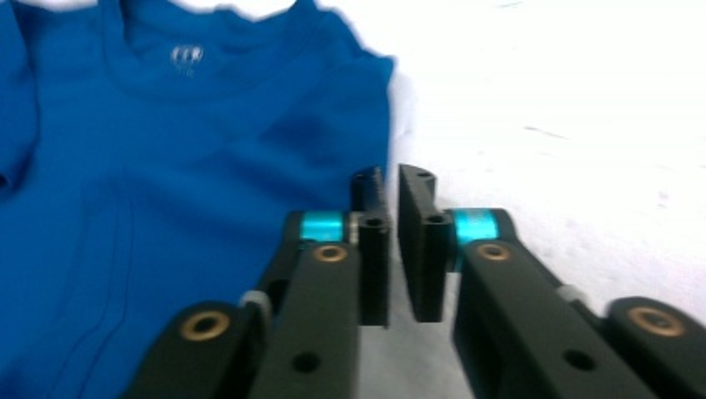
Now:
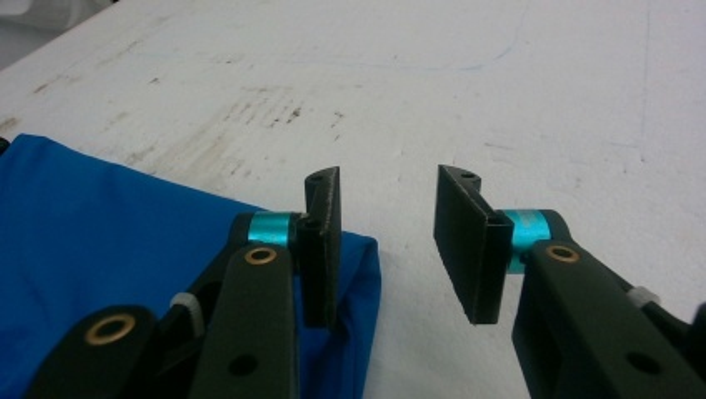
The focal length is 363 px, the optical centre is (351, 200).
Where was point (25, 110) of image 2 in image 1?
out of view
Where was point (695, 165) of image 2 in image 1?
out of view
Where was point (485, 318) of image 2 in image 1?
on the gripper
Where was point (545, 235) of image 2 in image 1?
on the gripper
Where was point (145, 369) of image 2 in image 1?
on the gripper
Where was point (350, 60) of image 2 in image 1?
out of view
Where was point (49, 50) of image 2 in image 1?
out of view
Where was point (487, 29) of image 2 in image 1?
out of view
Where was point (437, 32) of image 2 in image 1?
out of view
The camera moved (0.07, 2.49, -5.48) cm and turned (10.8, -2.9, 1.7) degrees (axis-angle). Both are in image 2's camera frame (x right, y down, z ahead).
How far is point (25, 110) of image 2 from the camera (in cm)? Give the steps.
Match in image 1: out of view, so can't triangulate
Depth by eye: about 36.2 cm
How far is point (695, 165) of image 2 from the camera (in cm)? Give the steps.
Match in image 1: out of view, so can't triangulate
Depth by eye: about 14.9 cm
